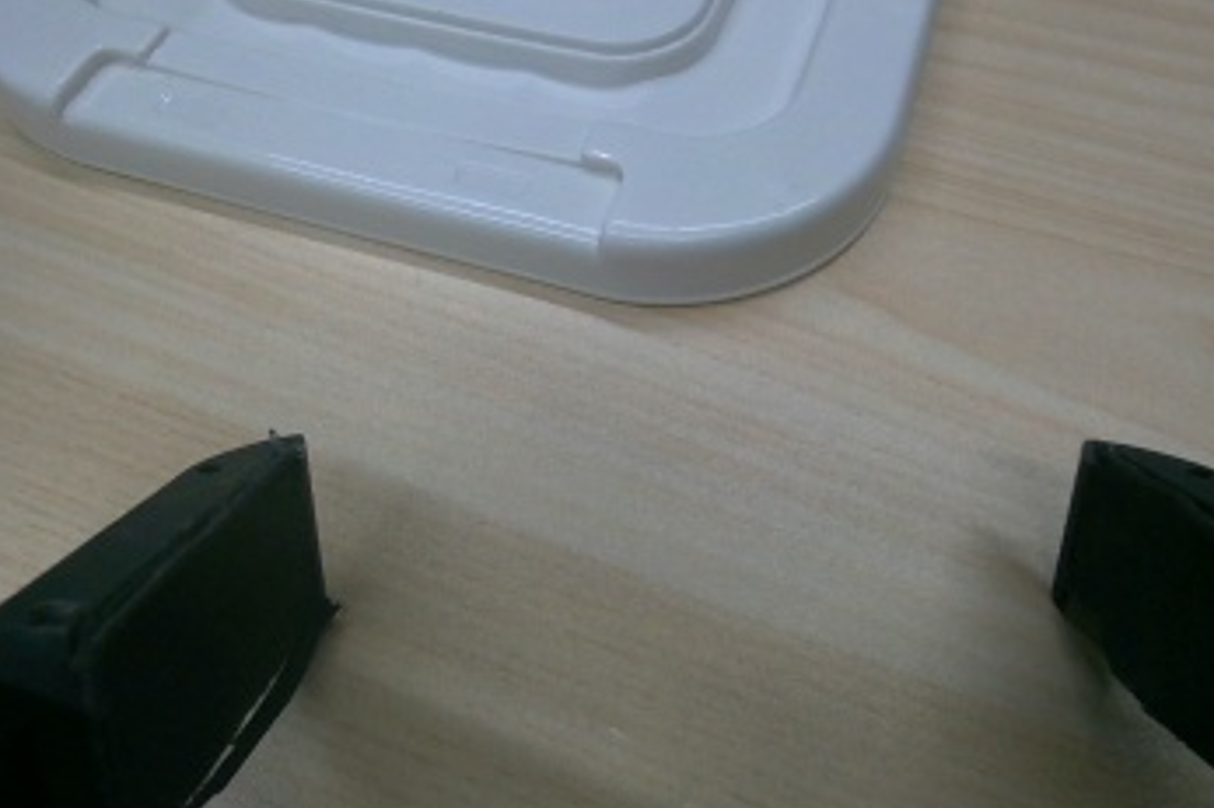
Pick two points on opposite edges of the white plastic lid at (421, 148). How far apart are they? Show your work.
Physical size ≈ 13.9 cm
Edges: (54, 148), (897, 148)
Size in pixels = 897 − 54 = 843 px
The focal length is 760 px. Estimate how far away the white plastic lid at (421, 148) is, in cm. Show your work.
Depth = focal length × physical size / size in pixels = 760 × 13.9 / 843 = 12.5 cm
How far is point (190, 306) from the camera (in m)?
0.118
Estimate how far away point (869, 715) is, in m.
0.090
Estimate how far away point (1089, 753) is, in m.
0.088
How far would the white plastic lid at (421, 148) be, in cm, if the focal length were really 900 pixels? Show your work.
Depth = focal length × physical size / size in pixels = 900 × 13.9 / 843 = 14.8 cm
